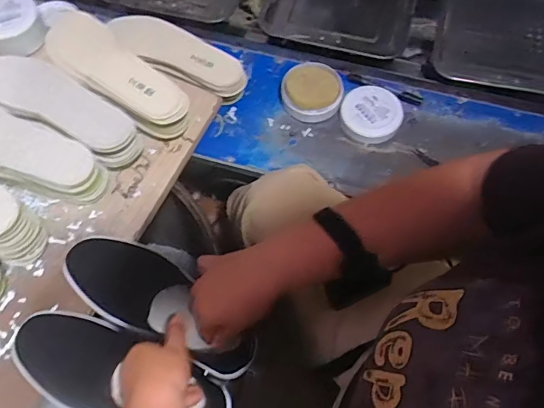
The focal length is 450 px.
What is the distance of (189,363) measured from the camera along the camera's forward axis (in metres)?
0.453

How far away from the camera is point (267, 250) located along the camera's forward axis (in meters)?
0.445

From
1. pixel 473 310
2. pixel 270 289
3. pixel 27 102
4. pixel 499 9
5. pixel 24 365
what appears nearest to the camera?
pixel 473 310

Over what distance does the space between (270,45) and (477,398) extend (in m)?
0.711

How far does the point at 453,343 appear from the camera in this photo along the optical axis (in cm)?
29.7

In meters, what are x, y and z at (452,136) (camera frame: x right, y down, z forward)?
(0.309, -0.116, 0.767)

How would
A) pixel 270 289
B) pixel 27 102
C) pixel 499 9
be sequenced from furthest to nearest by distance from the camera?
pixel 499 9
pixel 27 102
pixel 270 289

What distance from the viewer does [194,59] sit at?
2.504ft

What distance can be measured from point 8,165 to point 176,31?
363mm

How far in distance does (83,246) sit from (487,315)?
1.586 feet

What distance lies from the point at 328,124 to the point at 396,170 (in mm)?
137

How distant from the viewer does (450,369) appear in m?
0.288

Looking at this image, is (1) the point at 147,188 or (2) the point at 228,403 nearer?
(2) the point at 228,403

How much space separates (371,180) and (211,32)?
15.84 inches

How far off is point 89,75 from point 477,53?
3.931ft

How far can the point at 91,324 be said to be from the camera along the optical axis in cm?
56.7

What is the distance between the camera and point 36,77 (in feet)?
2.126

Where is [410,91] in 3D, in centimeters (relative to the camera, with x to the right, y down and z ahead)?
(24.9, -20.3, 80.6)

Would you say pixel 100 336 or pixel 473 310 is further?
pixel 100 336

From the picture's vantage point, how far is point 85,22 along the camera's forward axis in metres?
0.711

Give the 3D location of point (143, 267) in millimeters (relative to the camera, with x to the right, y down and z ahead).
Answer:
(-169, 84, 589)

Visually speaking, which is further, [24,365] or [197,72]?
[197,72]

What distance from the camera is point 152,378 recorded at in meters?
0.422
